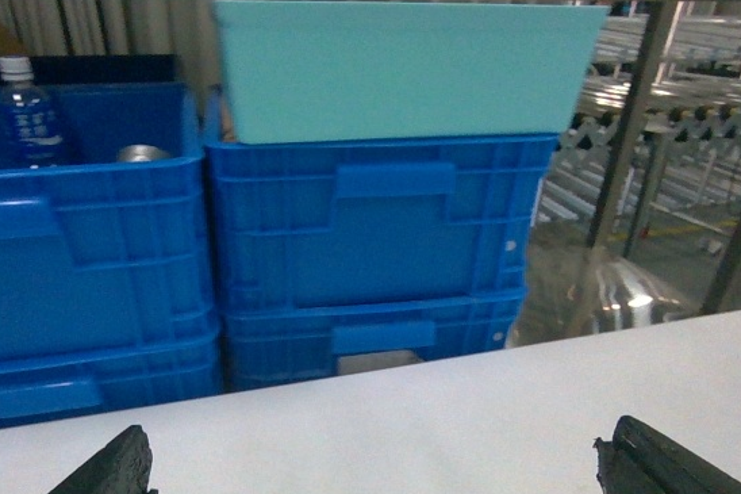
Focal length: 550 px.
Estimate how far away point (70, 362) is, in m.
0.459
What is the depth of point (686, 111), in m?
1.695
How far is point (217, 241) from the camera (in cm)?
51.9
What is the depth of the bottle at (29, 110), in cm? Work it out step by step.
Actual size ≈ 5.3 cm
Endpoints: (5, 118), (50, 104)
Size in the image = sqrt((50 - 5)^2 + (118 - 104)^2) = 47 px
Depth = focal length * actual size / size in the image = 550 * 5.3 / 47 = 62.0 cm
